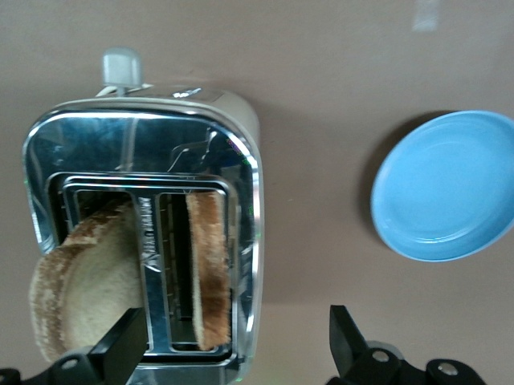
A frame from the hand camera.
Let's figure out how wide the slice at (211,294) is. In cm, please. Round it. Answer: ~2 cm
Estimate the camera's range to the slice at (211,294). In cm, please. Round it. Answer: ~20 cm
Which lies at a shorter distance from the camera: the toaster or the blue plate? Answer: the toaster
